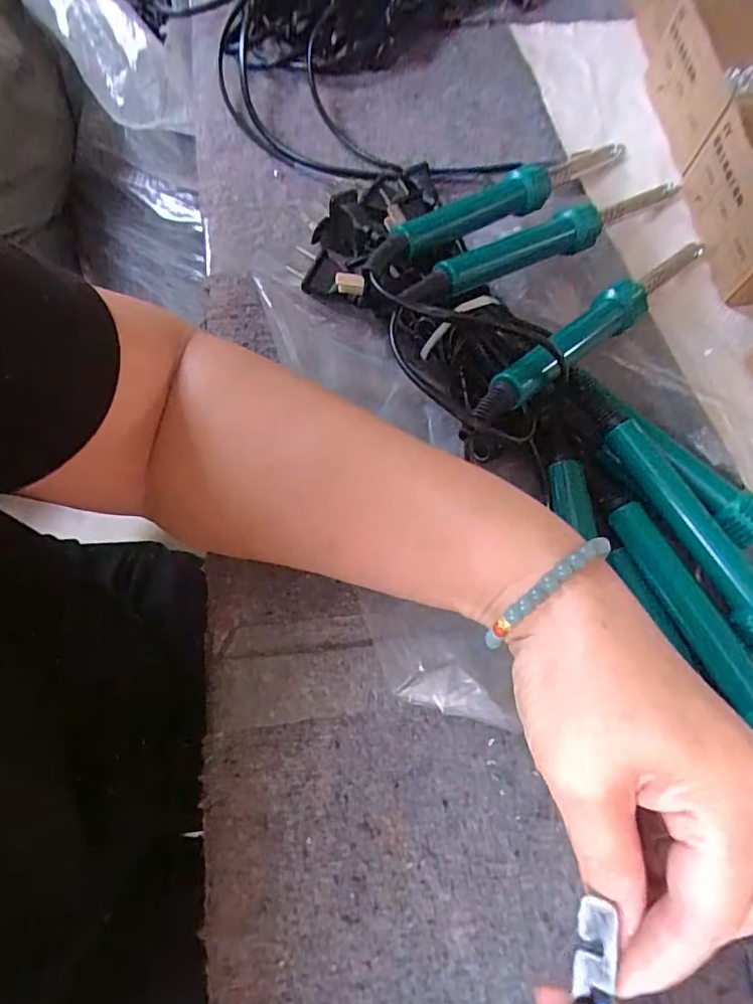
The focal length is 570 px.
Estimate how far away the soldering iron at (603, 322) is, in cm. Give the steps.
Opposite edges: (474, 416), (702, 245)
Actual size across the view ≈ 14.6 cm
Apparent size = √((702 - 474)² + (416 - 245)²) = 285 px
Distance from the camera = focal length · actual size / apparent size = 570 · 14.6 / 285 = 29.2 cm
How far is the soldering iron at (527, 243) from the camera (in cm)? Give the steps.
Opposite edges: (407, 301), (678, 185)
Actual size across the view ≈ 16.2 cm
Apparent size = √((678 - 407)² + (301 - 185)²) = 295 px
Distance from the camera = focal length · actual size / apparent size = 570 · 16.2 / 295 = 31.3 cm
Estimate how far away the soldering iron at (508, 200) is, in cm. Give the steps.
Opposite edges: (362, 268), (623, 146)
Actual size across the view ≈ 16.3 cm
Apparent size = √((623 - 362)² + (268 - 146)²) = 288 px
Distance from the camera = focal length · actual size / apparent size = 570 · 16.3 / 288 = 32.3 cm
